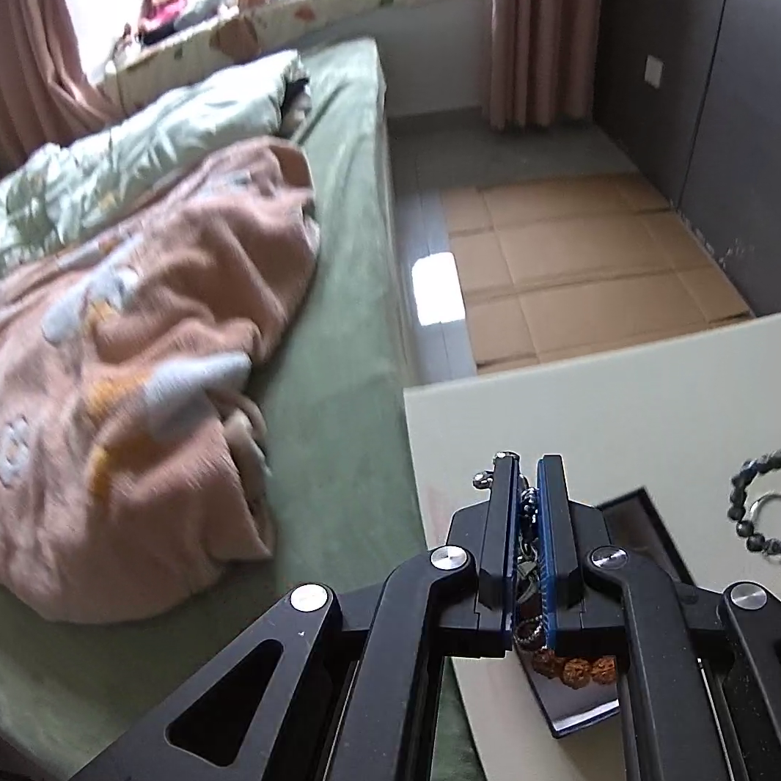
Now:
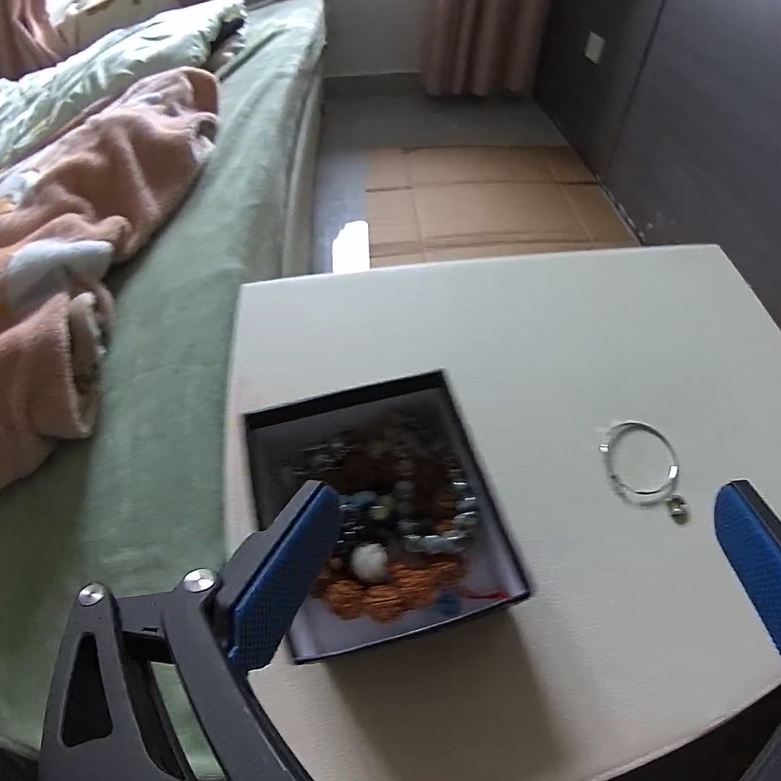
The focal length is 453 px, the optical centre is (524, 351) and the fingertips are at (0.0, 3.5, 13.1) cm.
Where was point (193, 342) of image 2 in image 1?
[365, 454]
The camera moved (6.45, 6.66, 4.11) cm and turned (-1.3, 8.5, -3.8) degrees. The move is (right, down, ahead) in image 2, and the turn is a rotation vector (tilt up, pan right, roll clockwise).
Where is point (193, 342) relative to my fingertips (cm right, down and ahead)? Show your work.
Same point in image 1: (365, 454)
Lens distortion: too large to triangulate
Depth by eye ≈ 25.6 cm
Right of the camera ≈ -23.3 cm
Down from the camera ≈ -0.7 cm
From the fingertips = (right, down, depth) - fingertips = (-23.3, -0.7, 25.6) - (0.0, 3.5, 13.1) = (-23.3, -4.2, 12.5) cm
Would the fingertips close on that exact spot? no
